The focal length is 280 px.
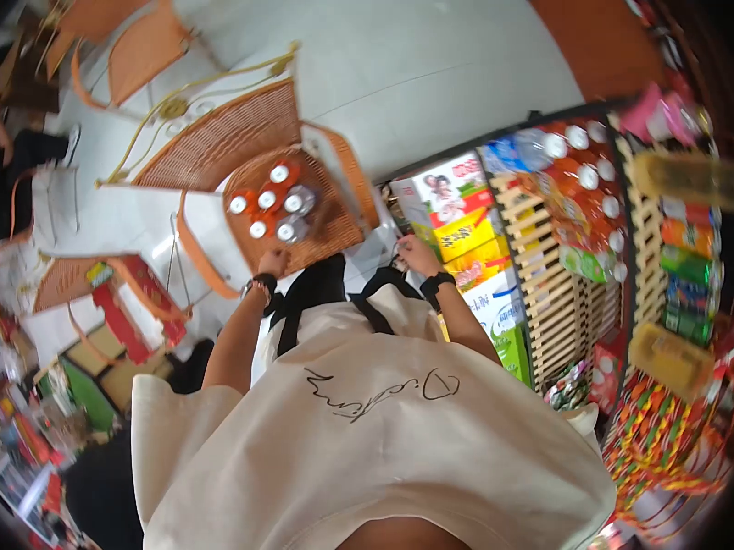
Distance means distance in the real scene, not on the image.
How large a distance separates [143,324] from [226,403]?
44.91 inches

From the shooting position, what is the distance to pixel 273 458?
0.16 m

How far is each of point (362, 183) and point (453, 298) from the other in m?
0.39

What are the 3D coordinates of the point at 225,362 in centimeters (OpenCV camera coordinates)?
(-20.3, 12.8, 35.7)

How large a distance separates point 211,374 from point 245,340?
94 mm

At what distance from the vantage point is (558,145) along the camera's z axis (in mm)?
362

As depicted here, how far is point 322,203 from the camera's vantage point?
2.928ft

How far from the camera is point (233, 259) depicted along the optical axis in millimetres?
1338

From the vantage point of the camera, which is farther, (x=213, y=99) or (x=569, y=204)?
(x=569, y=204)

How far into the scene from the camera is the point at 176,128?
14.99 inches

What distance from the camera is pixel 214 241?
1.31 metres

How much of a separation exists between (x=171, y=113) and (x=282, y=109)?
9.98 inches

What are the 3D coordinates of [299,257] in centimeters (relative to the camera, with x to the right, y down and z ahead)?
(-23.0, -6.0, 94.4)

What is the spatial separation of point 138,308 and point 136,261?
0.846 ft

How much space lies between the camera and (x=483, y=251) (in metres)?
0.75

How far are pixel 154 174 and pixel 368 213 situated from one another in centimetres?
56.0

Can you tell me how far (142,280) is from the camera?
817 millimetres

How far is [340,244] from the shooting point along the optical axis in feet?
3.08

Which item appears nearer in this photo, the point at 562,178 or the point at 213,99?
the point at 213,99

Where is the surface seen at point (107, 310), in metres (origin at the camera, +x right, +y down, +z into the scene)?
(-1.117, 0.165, 0.822)
